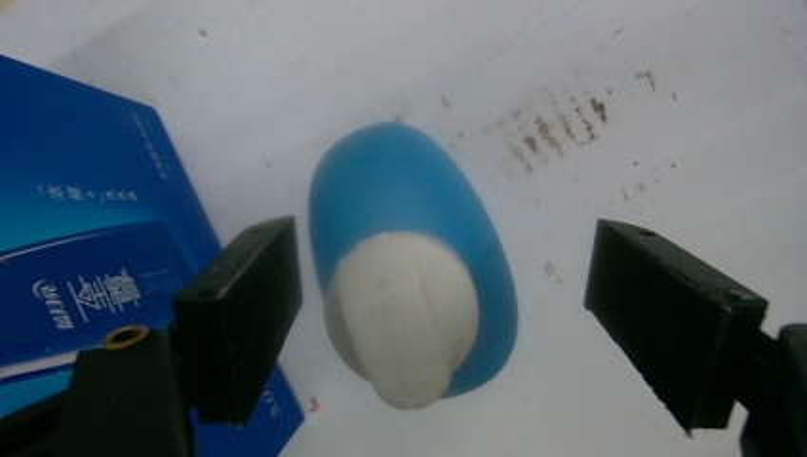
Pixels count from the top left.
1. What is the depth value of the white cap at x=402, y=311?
7.7 centimeters
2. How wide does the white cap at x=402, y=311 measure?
3.2 centimeters
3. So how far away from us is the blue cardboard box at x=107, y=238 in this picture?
19.9 centimeters
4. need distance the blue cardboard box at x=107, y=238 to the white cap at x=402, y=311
18.8 centimeters
